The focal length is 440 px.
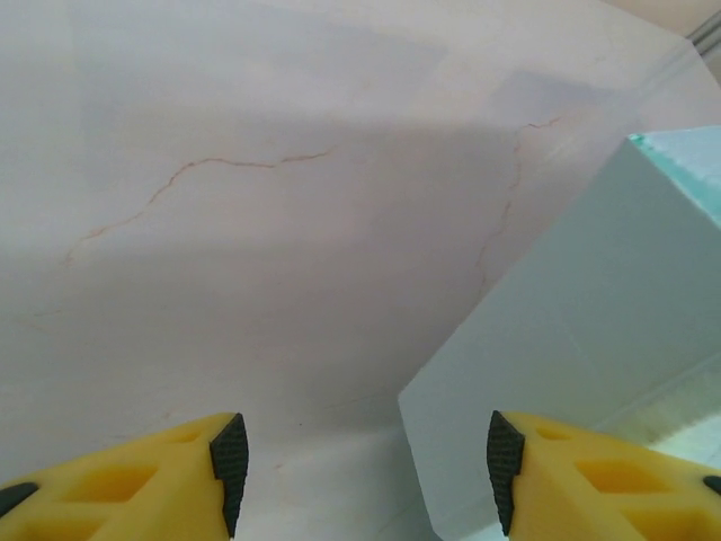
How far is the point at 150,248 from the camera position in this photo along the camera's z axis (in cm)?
16.8

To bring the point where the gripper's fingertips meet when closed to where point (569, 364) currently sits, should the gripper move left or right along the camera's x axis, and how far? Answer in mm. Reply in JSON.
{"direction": "right", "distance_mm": 43}

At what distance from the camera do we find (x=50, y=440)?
5.17 inches

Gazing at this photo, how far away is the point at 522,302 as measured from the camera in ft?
0.356

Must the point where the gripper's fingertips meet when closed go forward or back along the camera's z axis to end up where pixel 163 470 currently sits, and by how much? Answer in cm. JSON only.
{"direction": "back", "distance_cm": 2.6}

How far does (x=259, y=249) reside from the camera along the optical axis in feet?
0.620

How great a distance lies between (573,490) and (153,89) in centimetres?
21.6

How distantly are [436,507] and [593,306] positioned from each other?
0.085 m

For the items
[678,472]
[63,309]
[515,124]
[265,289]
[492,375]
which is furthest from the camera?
[515,124]

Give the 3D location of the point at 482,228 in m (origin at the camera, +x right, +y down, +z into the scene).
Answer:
(0.071, -0.024, 0.259)

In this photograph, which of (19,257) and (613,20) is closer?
(19,257)

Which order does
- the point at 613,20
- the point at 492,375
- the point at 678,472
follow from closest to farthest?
the point at 678,472, the point at 492,375, the point at 613,20

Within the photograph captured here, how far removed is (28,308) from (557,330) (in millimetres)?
158

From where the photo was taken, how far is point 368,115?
25.6 centimetres

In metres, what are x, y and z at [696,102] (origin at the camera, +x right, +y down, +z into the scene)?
(0.407, -0.203, 0.532)

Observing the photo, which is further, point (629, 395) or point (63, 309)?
point (63, 309)

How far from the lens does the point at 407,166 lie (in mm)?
252

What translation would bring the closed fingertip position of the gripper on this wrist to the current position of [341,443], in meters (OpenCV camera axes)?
(-0.009, 0.032, 0.076)

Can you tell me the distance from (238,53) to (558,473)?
0.238 m

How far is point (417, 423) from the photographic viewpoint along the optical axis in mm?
147

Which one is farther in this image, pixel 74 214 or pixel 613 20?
pixel 613 20

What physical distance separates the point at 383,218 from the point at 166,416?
13.4 centimetres

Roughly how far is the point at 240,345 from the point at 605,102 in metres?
0.412

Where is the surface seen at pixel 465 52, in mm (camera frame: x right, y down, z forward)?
(80, -165, 334)

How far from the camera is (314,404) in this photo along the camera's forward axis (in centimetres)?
17.1

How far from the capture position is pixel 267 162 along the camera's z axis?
0.210 m

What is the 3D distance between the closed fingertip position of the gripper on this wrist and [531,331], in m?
0.045
